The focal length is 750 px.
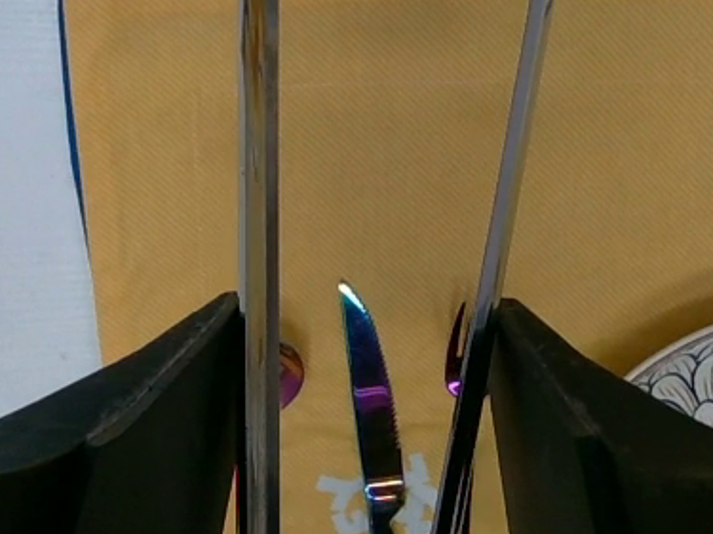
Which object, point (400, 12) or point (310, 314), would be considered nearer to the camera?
point (400, 12)

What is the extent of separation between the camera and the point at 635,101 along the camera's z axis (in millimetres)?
302

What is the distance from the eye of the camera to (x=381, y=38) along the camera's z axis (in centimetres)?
29.2

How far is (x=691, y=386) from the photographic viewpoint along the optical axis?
0.34m

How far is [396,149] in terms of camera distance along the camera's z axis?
307 millimetres

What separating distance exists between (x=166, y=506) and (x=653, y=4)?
0.28 meters

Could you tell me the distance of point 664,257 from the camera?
1.067 ft

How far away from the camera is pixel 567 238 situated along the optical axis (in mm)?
322

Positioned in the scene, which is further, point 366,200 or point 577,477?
point 366,200

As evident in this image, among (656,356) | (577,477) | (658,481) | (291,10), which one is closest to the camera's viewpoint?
(658,481)

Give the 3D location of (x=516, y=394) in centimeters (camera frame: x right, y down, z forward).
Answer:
(2.5, 2.0, 11.6)

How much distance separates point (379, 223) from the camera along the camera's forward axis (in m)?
0.32

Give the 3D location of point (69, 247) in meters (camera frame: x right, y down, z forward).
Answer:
(-0.121, -0.008, 0.321)

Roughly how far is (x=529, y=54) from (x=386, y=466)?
19.9 centimetres

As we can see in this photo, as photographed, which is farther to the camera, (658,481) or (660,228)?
(660,228)

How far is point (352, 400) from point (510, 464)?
224mm

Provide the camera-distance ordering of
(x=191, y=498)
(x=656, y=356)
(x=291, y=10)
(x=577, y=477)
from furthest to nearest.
(x=656, y=356) > (x=291, y=10) > (x=191, y=498) > (x=577, y=477)

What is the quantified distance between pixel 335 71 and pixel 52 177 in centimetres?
12.5

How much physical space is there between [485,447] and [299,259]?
5.03 inches

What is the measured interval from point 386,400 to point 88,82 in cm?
18.7

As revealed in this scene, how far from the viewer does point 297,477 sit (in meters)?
0.36

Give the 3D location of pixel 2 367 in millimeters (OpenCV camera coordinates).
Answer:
(-156, 44, 339)

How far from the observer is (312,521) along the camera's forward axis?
367 mm
